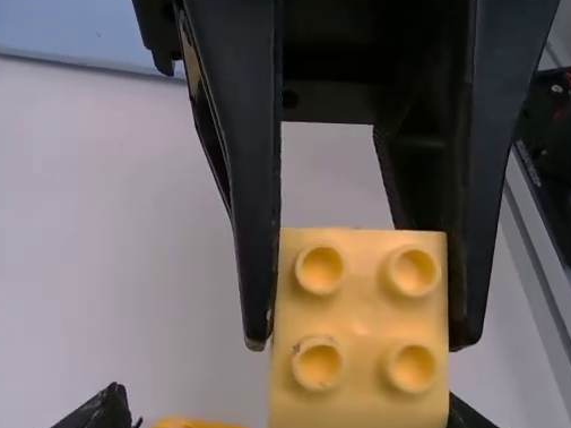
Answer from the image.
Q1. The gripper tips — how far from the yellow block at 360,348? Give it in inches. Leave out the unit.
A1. 1.1

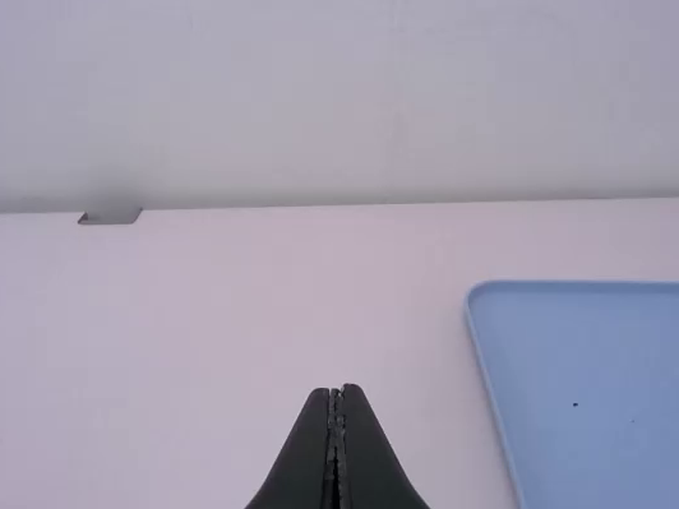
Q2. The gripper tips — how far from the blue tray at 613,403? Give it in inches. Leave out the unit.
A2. 11.9

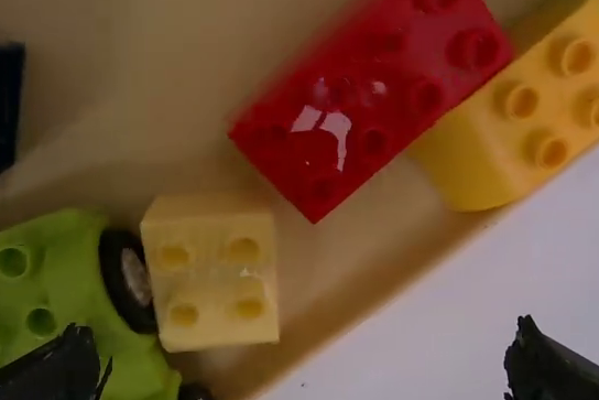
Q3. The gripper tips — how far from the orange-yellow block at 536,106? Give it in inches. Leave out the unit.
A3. 3.2

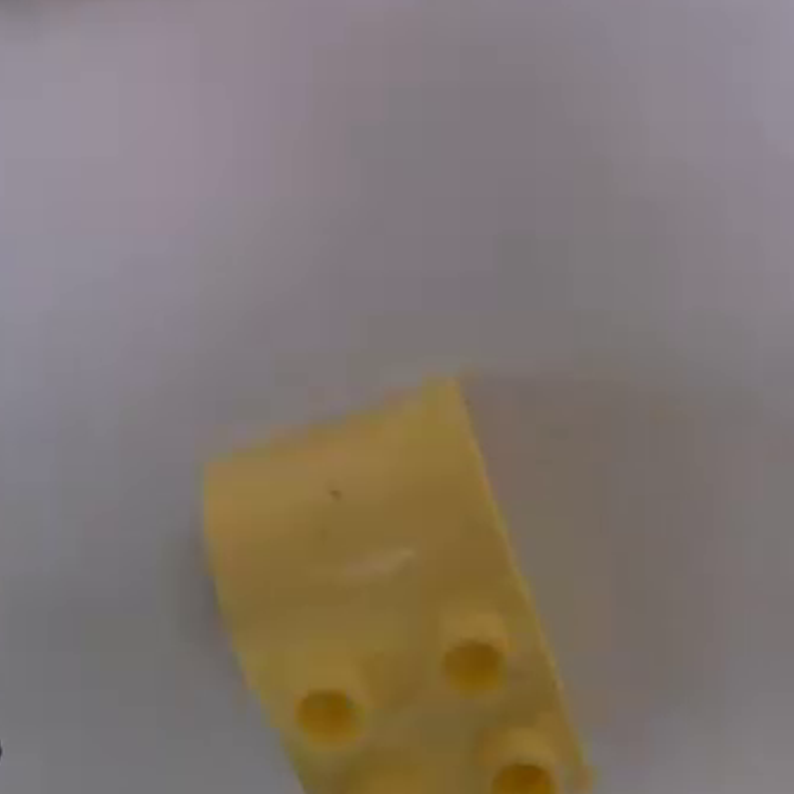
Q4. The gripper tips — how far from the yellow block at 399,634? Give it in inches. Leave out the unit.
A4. 0.3

